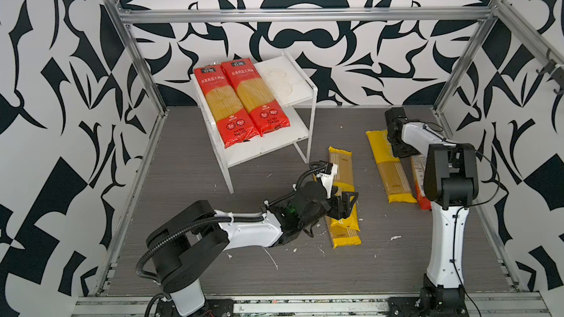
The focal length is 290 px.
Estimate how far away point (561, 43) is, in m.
0.727
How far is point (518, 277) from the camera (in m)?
0.863
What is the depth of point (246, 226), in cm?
54.6
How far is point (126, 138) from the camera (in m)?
1.009
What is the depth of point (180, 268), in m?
0.448
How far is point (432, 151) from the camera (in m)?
0.635
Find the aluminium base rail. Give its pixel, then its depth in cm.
(90, 315), 76.5 cm
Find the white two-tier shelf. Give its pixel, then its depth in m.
(295, 90), 0.816 m
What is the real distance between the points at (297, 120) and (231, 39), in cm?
38.0
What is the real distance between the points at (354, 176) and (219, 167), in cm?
45.7
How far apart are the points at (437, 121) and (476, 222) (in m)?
0.446
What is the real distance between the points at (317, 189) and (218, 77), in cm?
41.2
